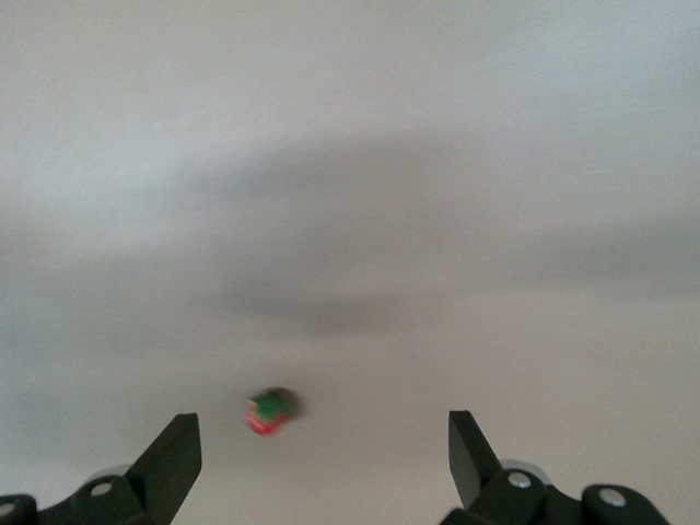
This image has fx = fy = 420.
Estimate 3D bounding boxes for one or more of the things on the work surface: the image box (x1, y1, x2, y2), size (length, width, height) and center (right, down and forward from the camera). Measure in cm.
red strawberry: [244, 392, 289, 435]; [3.4, 3.1, 1.8]; [-6.9, 12.8, 35.4] cm

